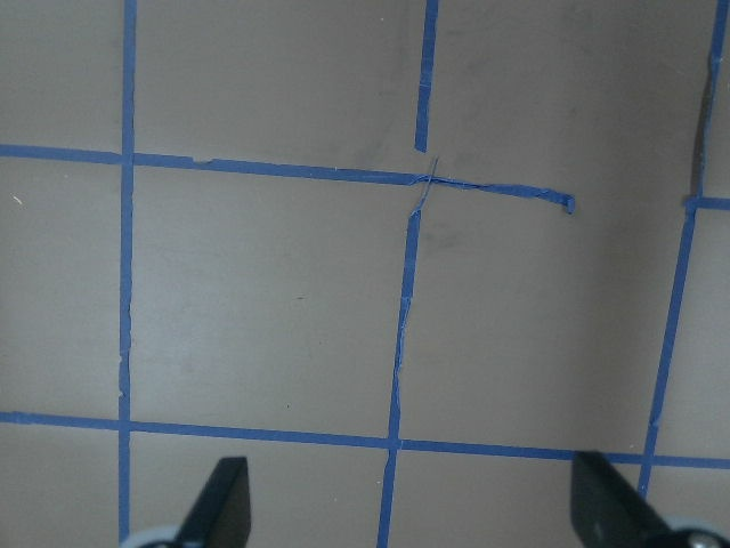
What's the camera's distance to the point at column 476, row 143? [centimetres] Answer: approx. 44.2 centimeters
Kindly provide the distance between the point at column 478, row 222 and the point at column 281, row 156. [centimetres] Answer: approx. 17.6 centimeters
What's the distance from my viewpoint to the point at column 707, row 134? [centimetres] Answer: approx. 44.2 centimeters
Is the point at column 619, row 367 nearer than 60 centimeters to the camera or not? True or false? Answer: true
State how much farther from the camera the point at column 478, row 99 is than the point at column 232, row 474. [centimetres] Answer: approx. 30.3 centimeters
Next, the distance between the point at column 478, row 99 and the point at column 707, row 134. [centimetres] Answer: approx. 19.6 centimeters
Tell me the distance from the viewpoint to the point at column 281, row 156. [centimetres] Answer: approx. 44.3 centimeters
